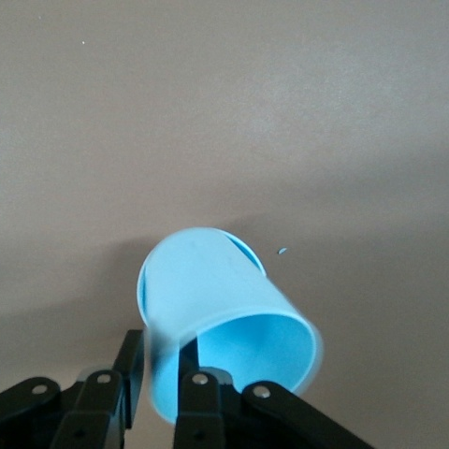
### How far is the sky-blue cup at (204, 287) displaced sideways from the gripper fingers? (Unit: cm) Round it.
2 cm right, more or less.

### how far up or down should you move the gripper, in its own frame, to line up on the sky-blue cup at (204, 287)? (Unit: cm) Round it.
It's 3 cm up.

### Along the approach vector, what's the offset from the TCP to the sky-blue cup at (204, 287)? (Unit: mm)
Looks like 16 mm.

